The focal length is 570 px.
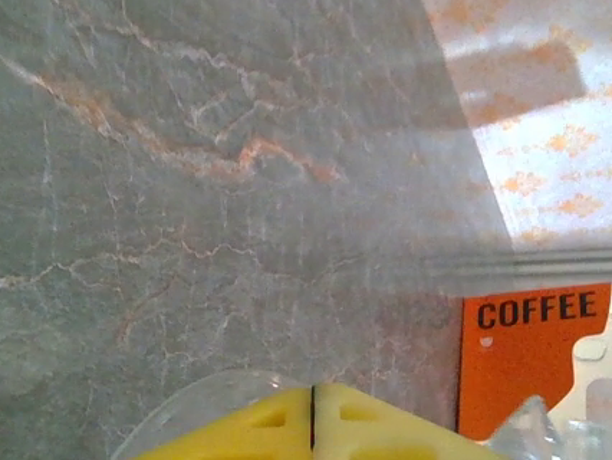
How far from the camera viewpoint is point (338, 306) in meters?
0.28

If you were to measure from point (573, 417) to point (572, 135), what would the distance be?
1.019 ft

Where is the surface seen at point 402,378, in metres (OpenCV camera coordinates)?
(0.061, 0.093, 0.355)

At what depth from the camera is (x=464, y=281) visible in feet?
1.74

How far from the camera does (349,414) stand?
8.2 cm

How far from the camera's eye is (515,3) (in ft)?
1.53

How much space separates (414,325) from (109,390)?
26.7 centimetres

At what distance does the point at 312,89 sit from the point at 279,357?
12.5cm

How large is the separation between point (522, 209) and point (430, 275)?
0.39 m

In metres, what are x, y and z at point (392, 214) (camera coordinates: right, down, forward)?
(0.055, -0.010, 0.360)

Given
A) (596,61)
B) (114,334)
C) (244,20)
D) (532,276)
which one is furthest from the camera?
(532,276)

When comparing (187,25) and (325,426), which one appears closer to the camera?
(325,426)

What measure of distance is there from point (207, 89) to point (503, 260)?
63.1 cm

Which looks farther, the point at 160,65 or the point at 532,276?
the point at 532,276

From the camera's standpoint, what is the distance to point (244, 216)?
0.21m

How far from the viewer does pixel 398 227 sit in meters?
0.37

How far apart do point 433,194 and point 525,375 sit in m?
0.16

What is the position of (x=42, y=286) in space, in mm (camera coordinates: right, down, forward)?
(-62, 13, 134)

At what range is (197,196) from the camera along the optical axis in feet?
0.61

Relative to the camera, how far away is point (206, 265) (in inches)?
7.43

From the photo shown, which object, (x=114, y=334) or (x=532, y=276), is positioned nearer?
(x=114, y=334)

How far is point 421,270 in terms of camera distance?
0.41 meters

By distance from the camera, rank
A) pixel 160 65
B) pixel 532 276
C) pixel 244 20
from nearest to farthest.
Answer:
pixel 160 65, pixel 244 20, pixel 532 276
